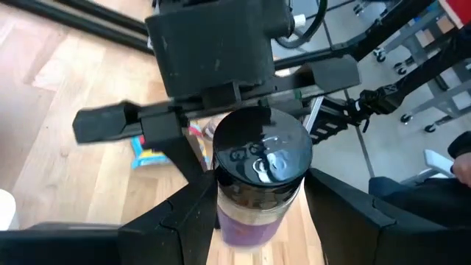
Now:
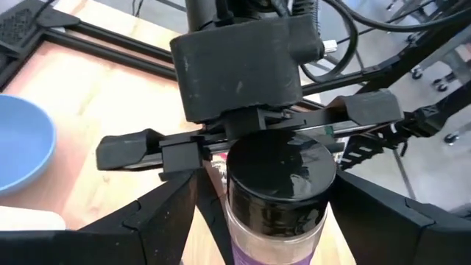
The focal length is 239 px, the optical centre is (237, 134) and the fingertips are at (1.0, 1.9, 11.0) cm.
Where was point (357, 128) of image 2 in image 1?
[322, 92]
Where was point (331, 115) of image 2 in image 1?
[299, 80]
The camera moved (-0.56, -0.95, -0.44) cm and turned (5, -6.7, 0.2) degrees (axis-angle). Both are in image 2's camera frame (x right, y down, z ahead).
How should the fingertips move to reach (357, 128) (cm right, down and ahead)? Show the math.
In image 1: (322, 92)
Lens distortion: small
Corrected for the turn = (322, 92) rotated by (-5, 6.7, -0.2) degrees = (354, 111)
Shift in y = 111 - 128 = -17 px
Pixels from centre = 111 - 134 = -23 px
Depth = (focal length * move down - pixels from centre * move ahead) / shift = (239 * (-0.95) - (-23) * (-0.44)) / (-17) = (-227.05 - 10.12) / (-17) = -237.17 / (-17) = 14.0 cm
Right of the camera = (x - centre x) * depth / focal length = (357 - 237) * 14.0 / 239 = 7.0 cm
Down from the camera = (y - centre y) * depth / focal length = (128 - 134) * 14.0 / 239 = -0.4 cm
Offset = (right, down, depth) - fingertips = (7.0, -0.4, 14.0) - (1.0, 1.9, 11.0) = (6.0, -2.3, 3.0) cm
Would the fingertips close on that exact spot? no
